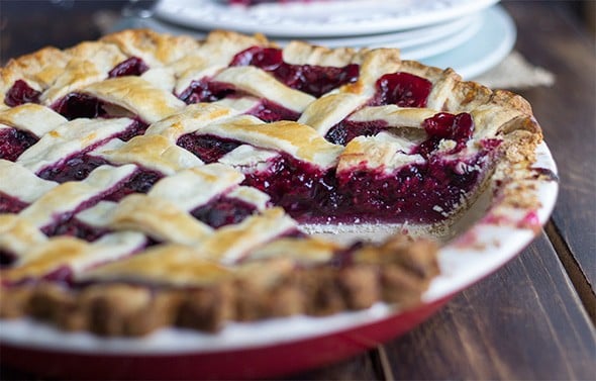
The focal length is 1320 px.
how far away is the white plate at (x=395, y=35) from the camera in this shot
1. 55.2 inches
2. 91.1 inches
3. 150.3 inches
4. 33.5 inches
4. 33.5 inches
